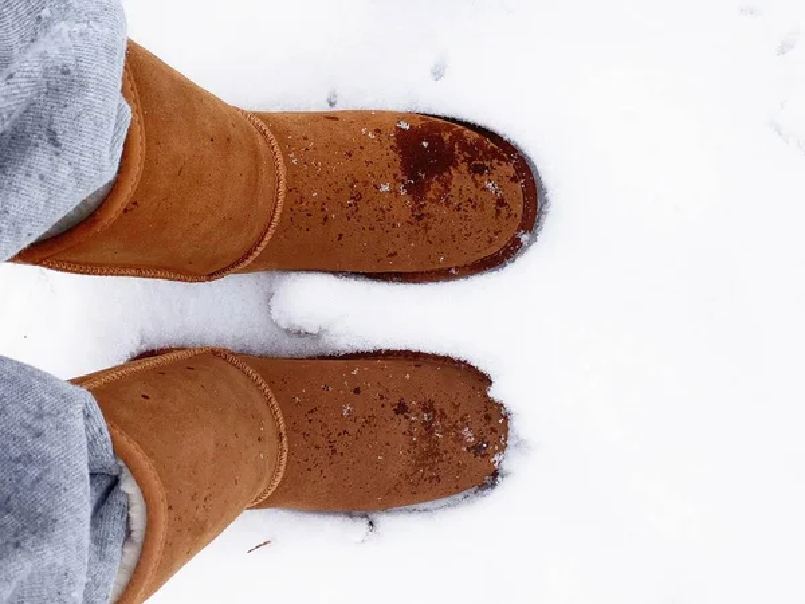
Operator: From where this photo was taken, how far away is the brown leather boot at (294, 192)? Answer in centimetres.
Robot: Looks like 68.9 centimetres.
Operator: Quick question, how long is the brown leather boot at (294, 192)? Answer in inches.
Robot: It comes to about 11.8 inches.
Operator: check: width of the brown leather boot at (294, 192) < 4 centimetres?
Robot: No.
